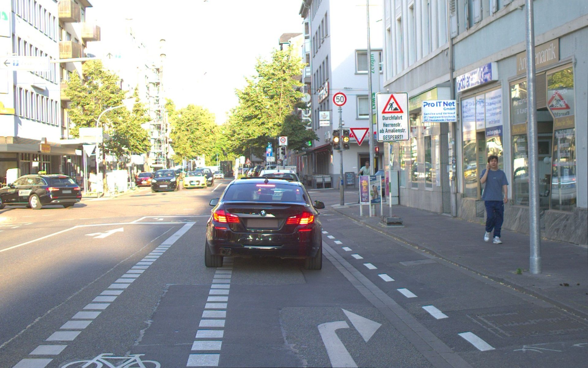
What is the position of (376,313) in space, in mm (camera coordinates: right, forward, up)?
(960, 11907, -1503)

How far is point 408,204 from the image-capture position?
40.4 metres

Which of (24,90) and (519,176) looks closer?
(519,176)

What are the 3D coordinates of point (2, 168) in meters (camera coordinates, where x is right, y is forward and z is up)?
(-17.01, 61.73, 0.66)

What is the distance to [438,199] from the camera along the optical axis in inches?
1324

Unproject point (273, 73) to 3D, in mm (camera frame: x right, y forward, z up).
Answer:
(-1312, 74547, 7499)

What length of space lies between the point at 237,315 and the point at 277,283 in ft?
11.6

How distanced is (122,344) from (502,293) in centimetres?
527

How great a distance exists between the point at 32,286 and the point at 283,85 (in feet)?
201

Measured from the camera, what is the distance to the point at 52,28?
239 ft

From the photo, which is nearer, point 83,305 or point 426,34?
point 83,305

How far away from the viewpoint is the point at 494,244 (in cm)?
2006

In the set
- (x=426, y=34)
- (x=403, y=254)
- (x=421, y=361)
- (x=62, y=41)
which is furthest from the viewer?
(x=62, y=41)

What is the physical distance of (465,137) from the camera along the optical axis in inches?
1159

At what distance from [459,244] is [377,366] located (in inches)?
470

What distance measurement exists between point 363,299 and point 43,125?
5755cm

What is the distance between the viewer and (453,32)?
103 ft

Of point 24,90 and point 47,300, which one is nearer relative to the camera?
point 47,300

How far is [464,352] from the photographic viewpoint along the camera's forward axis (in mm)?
9302

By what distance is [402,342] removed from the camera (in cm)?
979

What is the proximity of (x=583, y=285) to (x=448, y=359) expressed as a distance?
4.29 m

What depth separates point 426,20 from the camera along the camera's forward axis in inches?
1386

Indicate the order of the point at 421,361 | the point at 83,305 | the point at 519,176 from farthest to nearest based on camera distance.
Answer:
1. the point at 519,176
2. the point at 83,305
3. the point at 421,361
